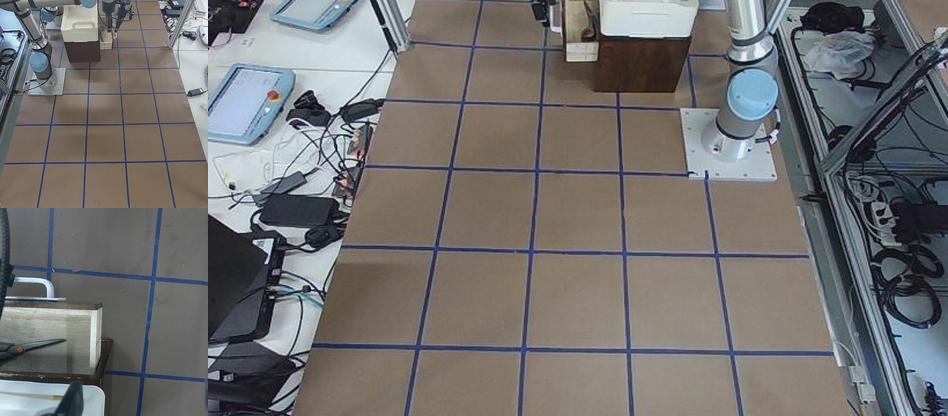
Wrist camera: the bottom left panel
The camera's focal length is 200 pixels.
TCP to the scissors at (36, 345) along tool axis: 19.7 cm
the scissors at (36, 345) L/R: Left
